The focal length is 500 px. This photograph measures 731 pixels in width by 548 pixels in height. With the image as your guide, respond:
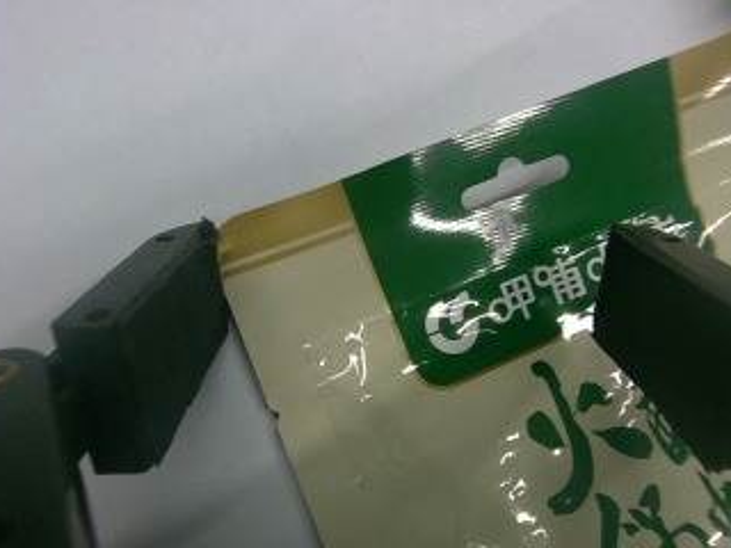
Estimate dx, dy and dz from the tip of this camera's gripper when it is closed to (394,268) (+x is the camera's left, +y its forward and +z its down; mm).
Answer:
(2, -4, 3)

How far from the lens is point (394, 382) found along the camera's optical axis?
9.9cm

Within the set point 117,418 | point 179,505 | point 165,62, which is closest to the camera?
point 117,418

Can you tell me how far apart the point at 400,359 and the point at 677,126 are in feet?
0.27

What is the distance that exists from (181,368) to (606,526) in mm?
84

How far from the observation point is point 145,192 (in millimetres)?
105

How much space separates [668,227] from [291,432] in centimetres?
9.1

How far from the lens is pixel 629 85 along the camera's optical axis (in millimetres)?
108

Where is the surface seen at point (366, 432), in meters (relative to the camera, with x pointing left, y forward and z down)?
(0.000, 0.095, 0.030)

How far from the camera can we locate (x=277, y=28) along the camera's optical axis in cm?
12.1

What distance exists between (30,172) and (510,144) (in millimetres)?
100

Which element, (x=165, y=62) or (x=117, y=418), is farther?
(x=165, y=62)

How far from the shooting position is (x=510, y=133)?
107 millimetres

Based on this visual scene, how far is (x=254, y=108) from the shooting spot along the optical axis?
0.372 feet

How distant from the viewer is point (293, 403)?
0.10 m

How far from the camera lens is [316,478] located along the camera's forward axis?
91mm

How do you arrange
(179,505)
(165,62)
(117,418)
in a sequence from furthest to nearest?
(165,62) → (179,505) → (117,418)

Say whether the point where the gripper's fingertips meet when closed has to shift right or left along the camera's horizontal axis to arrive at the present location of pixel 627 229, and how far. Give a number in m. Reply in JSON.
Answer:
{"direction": "right", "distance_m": 0.039}

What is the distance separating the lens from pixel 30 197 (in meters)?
0.10

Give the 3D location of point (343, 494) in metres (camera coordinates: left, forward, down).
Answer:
(0.004, 0.091, 0.040)

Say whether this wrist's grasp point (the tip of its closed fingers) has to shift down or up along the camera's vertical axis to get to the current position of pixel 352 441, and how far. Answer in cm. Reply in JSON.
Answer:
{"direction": "down", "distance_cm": 3.6}

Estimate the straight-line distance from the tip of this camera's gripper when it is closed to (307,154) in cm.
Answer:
3.1

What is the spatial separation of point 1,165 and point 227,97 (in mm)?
48

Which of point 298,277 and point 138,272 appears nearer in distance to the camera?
point 138,272

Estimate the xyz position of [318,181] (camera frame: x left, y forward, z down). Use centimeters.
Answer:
(1.0, 11.0, -2.0)

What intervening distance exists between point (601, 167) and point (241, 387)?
0.09 metres

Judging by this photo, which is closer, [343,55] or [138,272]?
[138,272]
